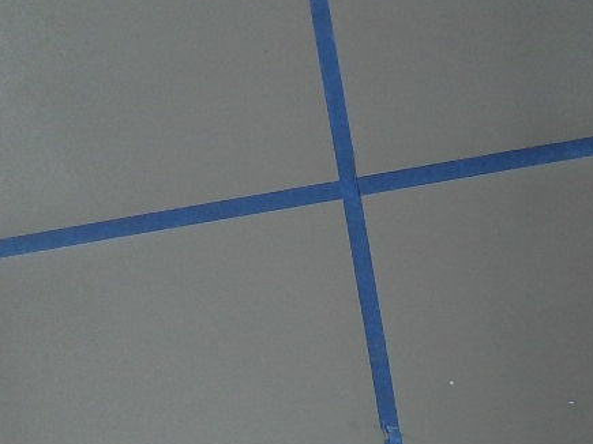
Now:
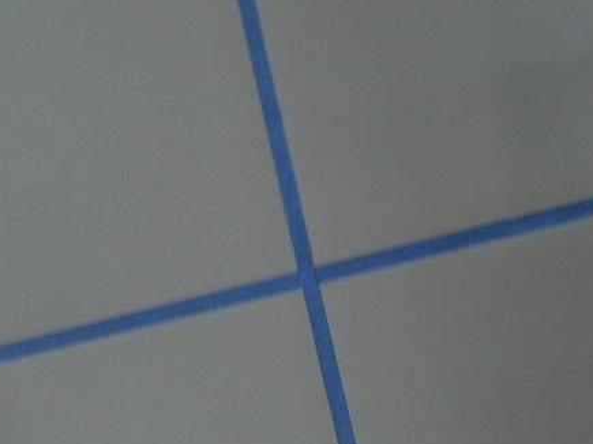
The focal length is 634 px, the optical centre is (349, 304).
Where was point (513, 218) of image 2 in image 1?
[568, 140]
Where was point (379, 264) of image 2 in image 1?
[425, 178]
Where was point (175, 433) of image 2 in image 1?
[202, 339]
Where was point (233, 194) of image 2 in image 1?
[278, 93]
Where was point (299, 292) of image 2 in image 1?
[339, 201]
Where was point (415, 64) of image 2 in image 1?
out of view
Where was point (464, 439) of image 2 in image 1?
[497, 364]
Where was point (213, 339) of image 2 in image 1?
[247, 245]
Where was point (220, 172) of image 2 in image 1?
[265, 69]
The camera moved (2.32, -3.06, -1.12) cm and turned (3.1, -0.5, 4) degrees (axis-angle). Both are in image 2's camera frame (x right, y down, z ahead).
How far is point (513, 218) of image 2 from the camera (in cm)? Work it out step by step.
Same point in image 1: (568, 140)
Lens distortion: small
Without the rotation = (568, 140) rotated by (-3.1, 0.5, -4) degrees = (561, 161)
Shift in y = 161 - 218 = -57 px
Pixels from centre = 161 - 304 = -143 px
Depth = (focal length * move down - pixels from centre * move ahead) / shift = (634 * (-3.06) - (-143) * (-1.12)) / (-57) = (-1940.04 - 160.16) / (-57) = -2100.2 / (-57) = 36.8 cm
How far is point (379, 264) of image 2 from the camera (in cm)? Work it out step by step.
Same point in image 1: (425, 178)
Lens distortion: small
Without the rotation = (425, 178) rotated by (-3.1, 0.5, -4) degrees = (422, 208)
Shift in y = 208 - 264 = -56 px
Pixels from centre = 208 - 304 = -96 px
Depth = (focal length * move down - pixels from centre * move ahead) / shift = (634 * (-3.06) - (-96) * (-1.12)) / (-56) = (-1940.04 - 107.52) / (-56) = -2047.56 / (-56) = 36.6 cm
